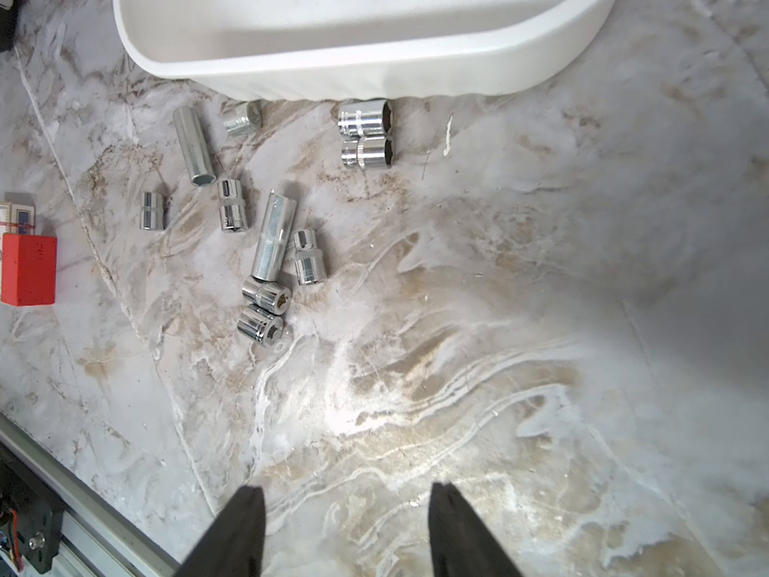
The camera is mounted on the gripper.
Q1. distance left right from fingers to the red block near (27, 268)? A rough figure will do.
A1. Looks like 286 millimeters left.

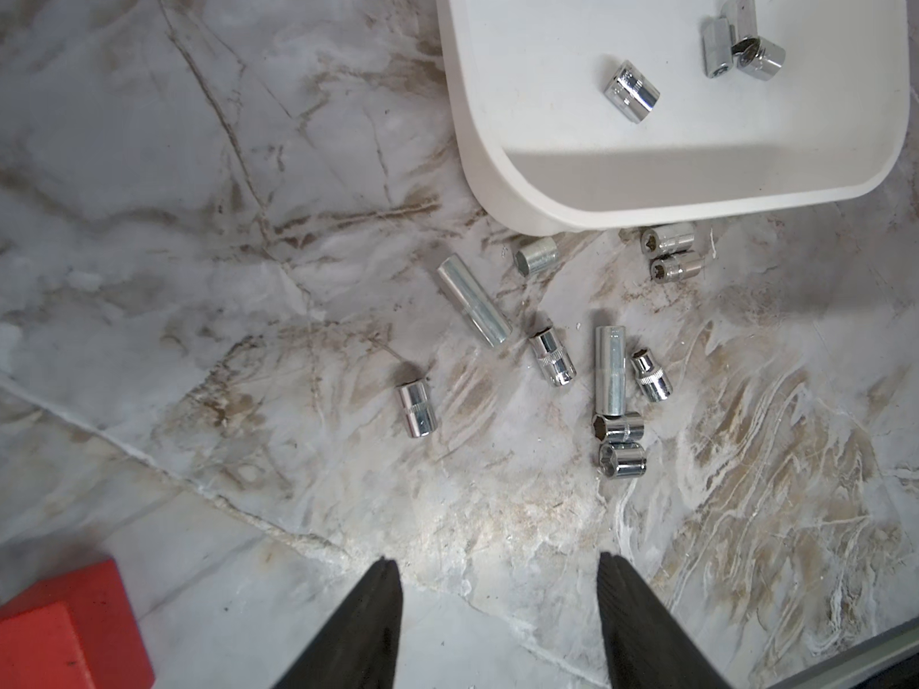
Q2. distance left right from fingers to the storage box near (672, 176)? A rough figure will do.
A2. Looks like 104 millimeters right.

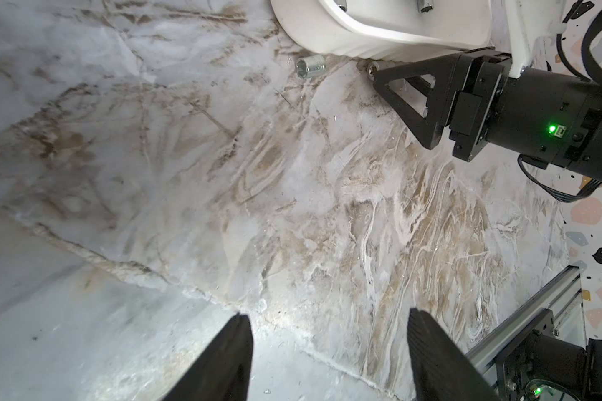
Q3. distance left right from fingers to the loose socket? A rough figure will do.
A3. Looks like 16 millimeters left.

